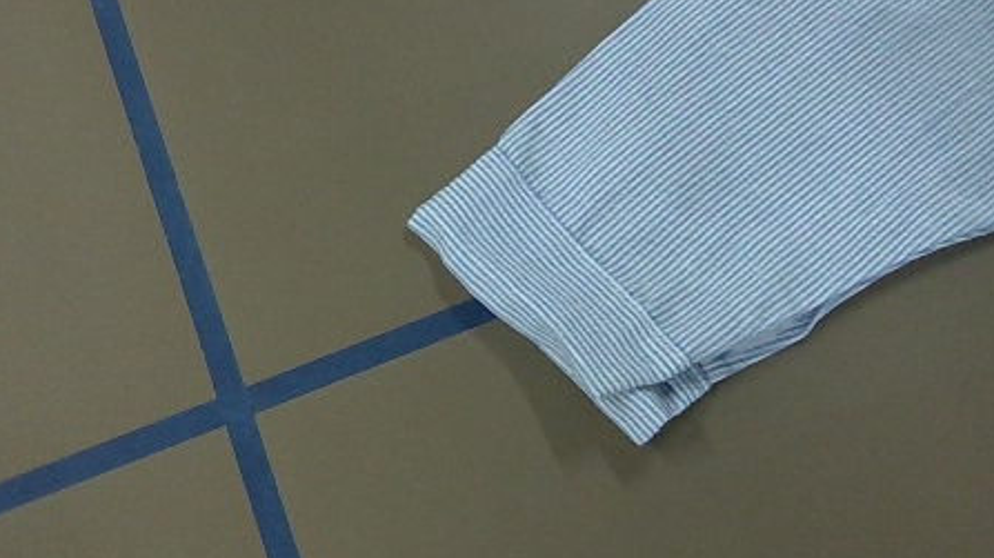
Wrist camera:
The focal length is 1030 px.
* **the cuff at (492, 230) real-world length:** 0.11 metres
* **width (the cuff at (492, 230)):** 0.03 metres
* **the cuff at (492, 230) z-depth:** 0.37 metres
